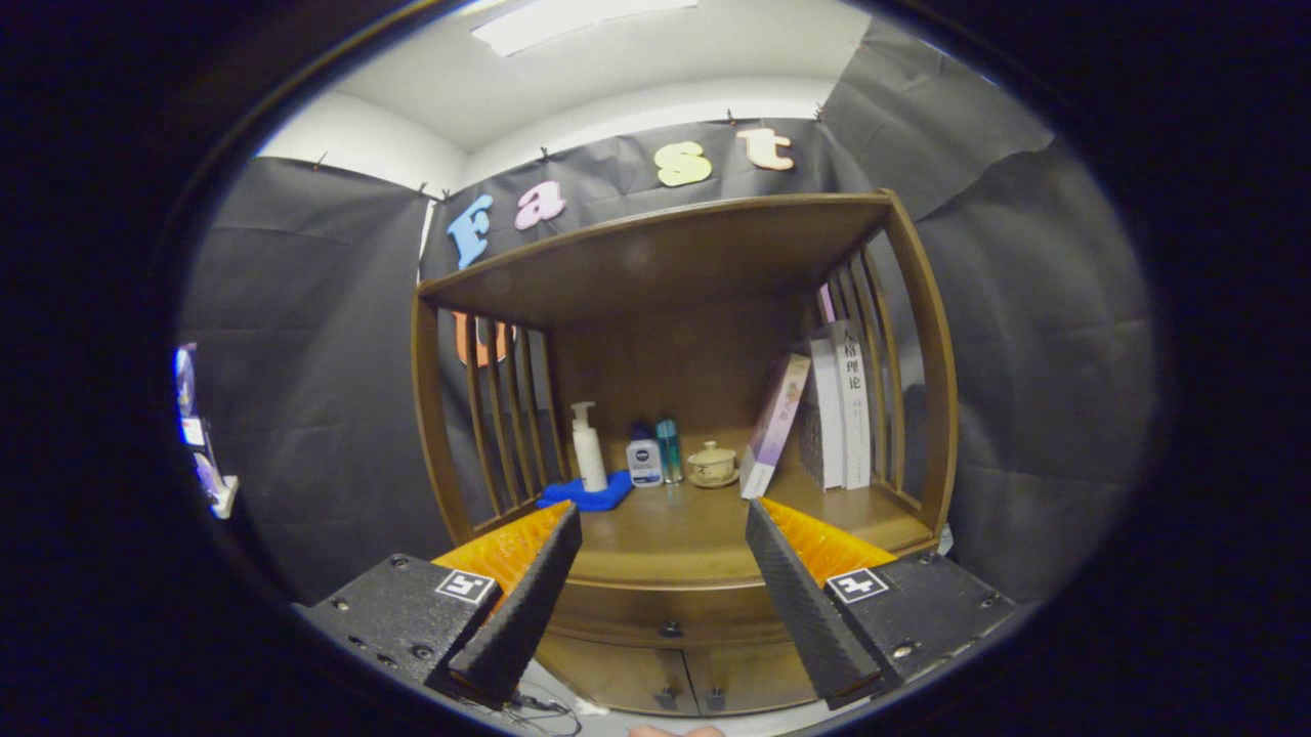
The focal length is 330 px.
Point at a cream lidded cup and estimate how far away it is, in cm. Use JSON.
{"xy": [711, 462], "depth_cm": 50.1}
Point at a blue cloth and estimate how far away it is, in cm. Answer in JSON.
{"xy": [585, 500], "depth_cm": 47.6}
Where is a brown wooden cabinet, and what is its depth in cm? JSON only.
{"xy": [927, 337], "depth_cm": 23.1}
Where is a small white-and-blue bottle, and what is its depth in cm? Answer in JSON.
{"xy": [644, 457], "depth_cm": 55.9}
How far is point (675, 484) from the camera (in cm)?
55.4
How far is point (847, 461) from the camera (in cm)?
38.2
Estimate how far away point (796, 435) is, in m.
0.564
